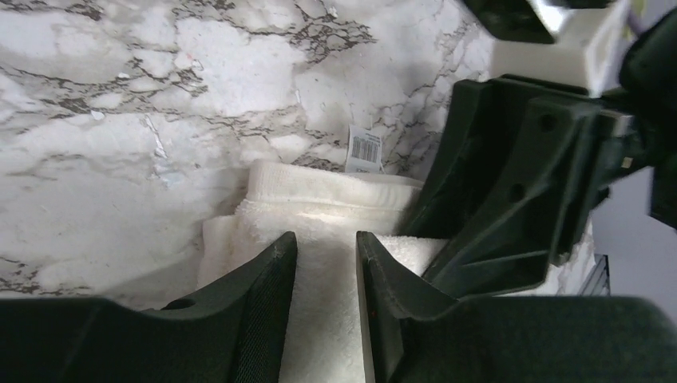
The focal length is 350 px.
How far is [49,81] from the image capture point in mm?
112

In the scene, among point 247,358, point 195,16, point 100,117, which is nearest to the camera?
point 247,358

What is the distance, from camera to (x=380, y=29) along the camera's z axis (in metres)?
0.23

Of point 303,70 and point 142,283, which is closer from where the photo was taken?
point 142,283

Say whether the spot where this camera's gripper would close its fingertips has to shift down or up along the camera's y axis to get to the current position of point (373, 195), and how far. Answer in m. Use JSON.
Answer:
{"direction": "up", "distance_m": 0.019}

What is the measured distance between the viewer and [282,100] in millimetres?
173

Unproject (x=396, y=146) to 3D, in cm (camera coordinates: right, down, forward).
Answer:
(3.7, -3.4, 23.6)

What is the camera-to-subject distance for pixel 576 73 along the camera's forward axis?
157mm

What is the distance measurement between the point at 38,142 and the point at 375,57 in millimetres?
179

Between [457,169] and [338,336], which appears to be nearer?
[338,336]

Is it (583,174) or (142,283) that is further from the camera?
(583,174)

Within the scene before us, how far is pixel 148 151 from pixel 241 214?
43 millimetres

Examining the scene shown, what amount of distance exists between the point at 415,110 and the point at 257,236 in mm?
162

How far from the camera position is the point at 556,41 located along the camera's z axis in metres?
0.16

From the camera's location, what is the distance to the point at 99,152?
0.12 m

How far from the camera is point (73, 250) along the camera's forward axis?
0.12 metres

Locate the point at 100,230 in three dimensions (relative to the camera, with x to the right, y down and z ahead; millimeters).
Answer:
(-85, 12, 121)

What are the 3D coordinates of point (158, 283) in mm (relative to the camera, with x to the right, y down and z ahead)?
(-71, 34, 134)

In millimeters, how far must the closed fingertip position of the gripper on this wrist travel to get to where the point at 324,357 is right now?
52

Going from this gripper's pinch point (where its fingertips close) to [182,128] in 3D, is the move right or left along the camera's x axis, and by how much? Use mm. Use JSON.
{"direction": "left", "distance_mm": 58}

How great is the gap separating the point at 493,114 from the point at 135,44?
0.561ft

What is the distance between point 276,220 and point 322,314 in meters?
0.05

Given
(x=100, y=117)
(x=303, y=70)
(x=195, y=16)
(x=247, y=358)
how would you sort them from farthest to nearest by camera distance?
(x=303, y=70), (x=195, y=16), (x=100, y=117), (x=247, y=358)

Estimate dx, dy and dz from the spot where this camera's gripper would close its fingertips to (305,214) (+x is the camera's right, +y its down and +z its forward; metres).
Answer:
(-0.010, -0.010, 0.014)

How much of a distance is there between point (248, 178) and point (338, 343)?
0.09 meters

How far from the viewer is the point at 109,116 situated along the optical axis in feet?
0.40

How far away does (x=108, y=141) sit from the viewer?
0.402 ft
